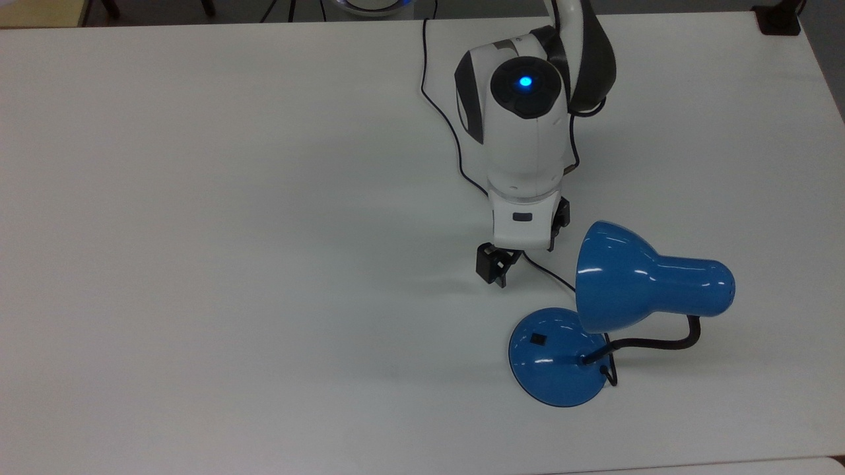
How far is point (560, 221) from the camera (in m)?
0.827
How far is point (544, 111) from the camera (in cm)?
56.4
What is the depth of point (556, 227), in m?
0.830
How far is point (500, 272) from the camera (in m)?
0.798
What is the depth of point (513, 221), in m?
0.661
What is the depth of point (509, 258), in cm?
78.7
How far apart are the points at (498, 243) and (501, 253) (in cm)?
13.6
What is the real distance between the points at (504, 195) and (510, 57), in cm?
15.0
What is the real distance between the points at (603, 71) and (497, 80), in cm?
14.1
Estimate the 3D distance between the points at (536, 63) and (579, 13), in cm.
11.6
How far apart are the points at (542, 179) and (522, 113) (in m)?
0.100
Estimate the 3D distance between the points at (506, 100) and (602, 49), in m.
0.151
